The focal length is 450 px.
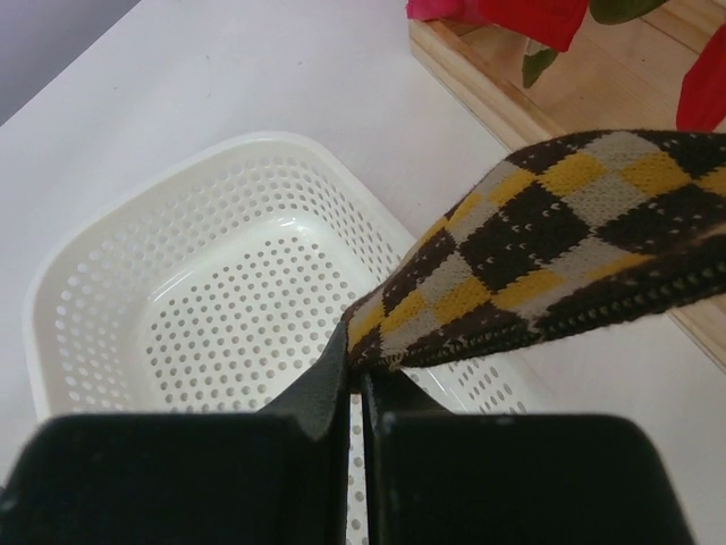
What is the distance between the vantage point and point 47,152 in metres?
0.513

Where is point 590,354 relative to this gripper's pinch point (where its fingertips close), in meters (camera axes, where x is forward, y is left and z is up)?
(0.161, -0.164, -0.036)

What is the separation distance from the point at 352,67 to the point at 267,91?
0.334 feet

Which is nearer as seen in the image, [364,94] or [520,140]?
[520,140]

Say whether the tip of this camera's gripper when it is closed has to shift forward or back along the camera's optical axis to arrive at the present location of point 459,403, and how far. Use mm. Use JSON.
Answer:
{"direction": "forward", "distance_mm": 152}

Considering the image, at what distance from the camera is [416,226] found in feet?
1.265

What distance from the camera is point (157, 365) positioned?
0.351 metres

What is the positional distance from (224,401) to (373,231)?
0.167m

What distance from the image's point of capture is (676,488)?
26.4 centimetres

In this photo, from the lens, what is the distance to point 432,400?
0.084 metres

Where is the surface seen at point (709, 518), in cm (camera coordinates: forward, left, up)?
(25.5, -20.2, -14.1)

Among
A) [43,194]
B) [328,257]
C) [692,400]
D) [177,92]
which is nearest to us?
[692,400]

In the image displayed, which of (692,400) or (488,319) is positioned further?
(692,400)

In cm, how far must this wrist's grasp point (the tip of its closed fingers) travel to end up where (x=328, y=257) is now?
23.3

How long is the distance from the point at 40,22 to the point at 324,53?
42.6 cm

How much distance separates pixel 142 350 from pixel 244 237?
0.126m

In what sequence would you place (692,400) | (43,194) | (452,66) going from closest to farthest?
(692,400) < (452,66) < (43,194)

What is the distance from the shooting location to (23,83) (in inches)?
24.40

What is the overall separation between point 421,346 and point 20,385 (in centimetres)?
40.6

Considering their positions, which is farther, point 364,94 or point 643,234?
point 364,94

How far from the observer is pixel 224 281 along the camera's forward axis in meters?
0.382

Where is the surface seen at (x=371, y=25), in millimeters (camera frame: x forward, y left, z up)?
(545, -13, 307)

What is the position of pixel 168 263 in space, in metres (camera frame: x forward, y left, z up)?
(0.380, 0.166, 0.008)

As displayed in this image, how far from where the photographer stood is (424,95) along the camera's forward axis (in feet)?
1.535

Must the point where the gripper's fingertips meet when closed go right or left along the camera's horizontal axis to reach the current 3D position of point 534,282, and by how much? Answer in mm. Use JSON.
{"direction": "right", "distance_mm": 37}

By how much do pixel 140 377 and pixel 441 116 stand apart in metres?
0.366

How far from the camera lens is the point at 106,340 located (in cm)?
34.4
